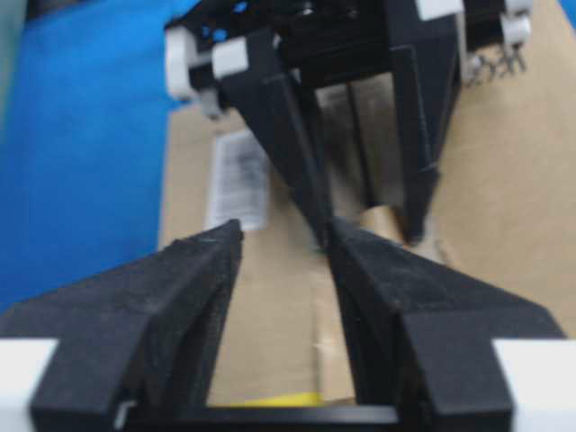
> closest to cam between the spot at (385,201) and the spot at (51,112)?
The spot at (385,201).
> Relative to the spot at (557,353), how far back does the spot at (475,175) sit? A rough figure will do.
167mm.
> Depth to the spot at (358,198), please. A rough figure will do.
247mm.
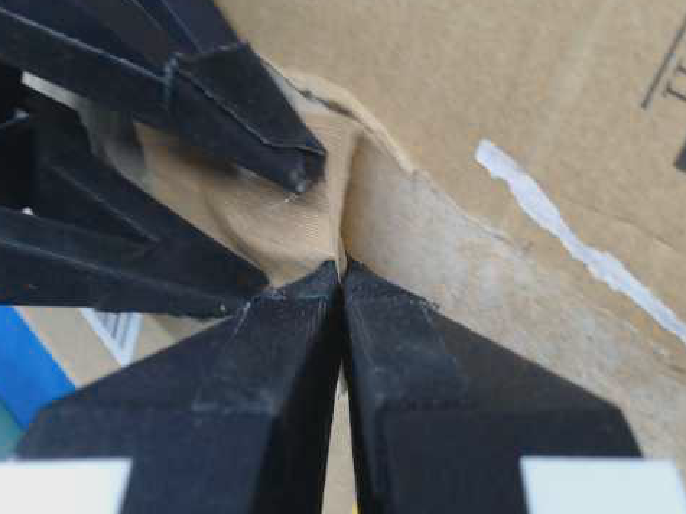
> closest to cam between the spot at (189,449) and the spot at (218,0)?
The spot at (189,449).
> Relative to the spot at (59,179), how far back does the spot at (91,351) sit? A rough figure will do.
89mm.
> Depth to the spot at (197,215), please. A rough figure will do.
193mm.
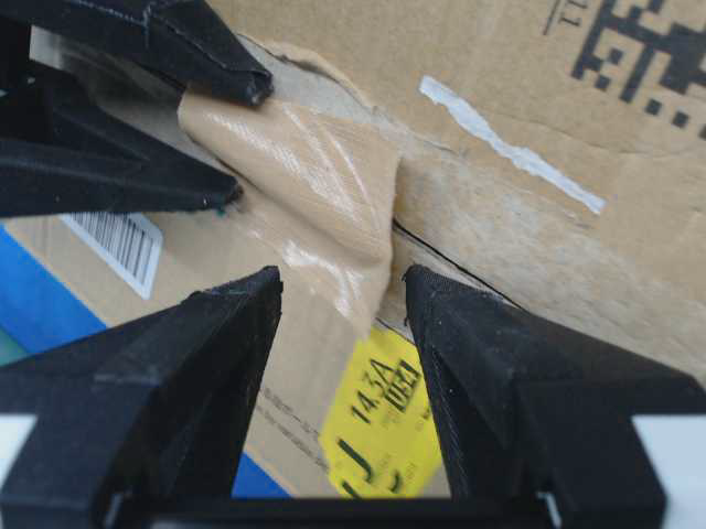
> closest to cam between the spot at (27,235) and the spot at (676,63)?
The spot at (676,63).
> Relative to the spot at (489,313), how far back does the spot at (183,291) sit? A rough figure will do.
116mm.
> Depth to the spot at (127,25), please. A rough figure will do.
153mm.
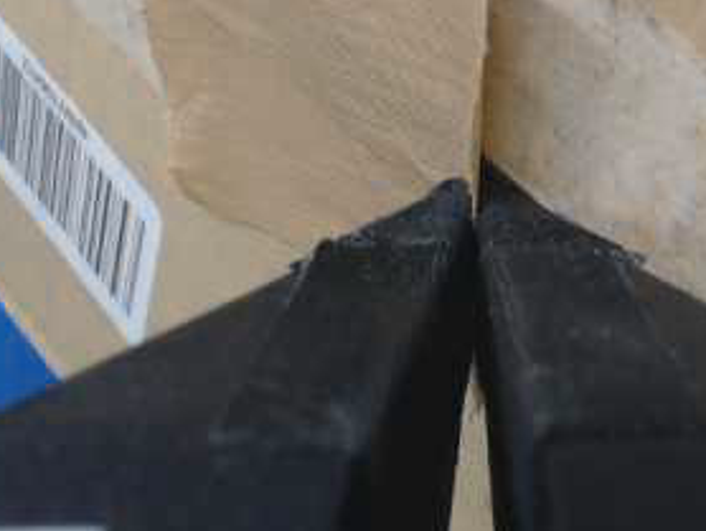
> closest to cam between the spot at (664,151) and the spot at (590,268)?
The spot at (590,268).
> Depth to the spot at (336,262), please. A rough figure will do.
123mm.
